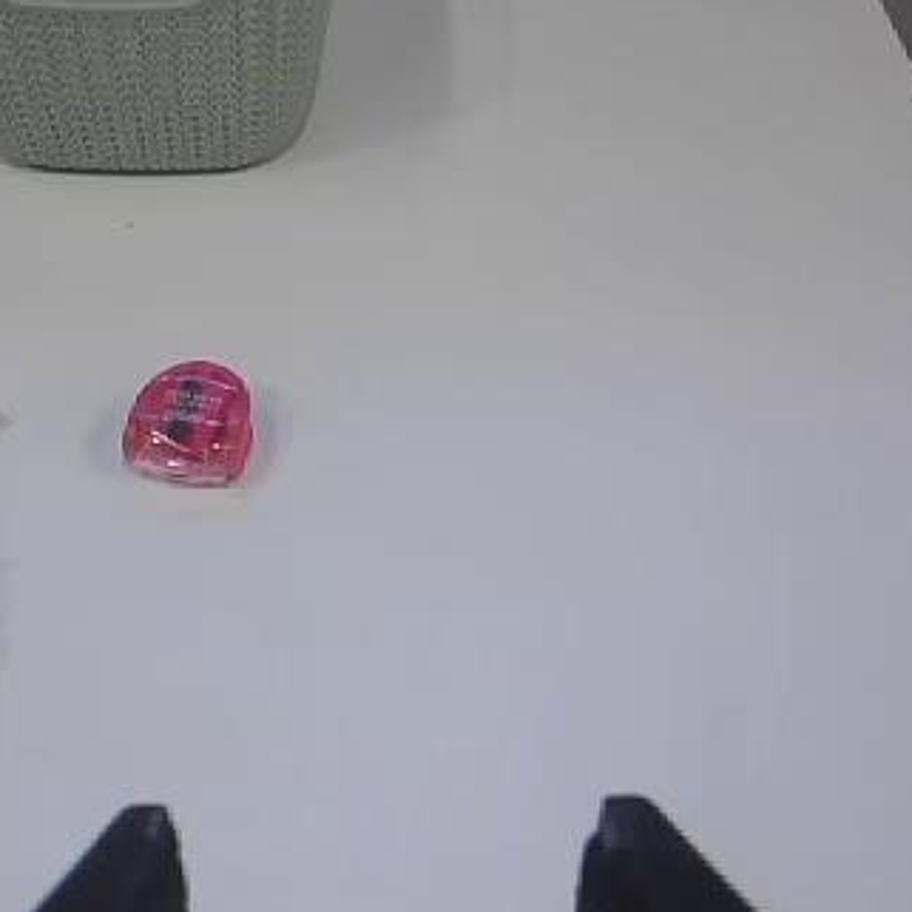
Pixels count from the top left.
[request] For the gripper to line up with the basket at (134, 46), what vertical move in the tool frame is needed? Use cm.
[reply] up: 3.2
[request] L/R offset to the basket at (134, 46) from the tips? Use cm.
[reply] left: 7.3
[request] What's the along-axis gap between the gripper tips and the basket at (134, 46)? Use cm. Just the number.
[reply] 40.4
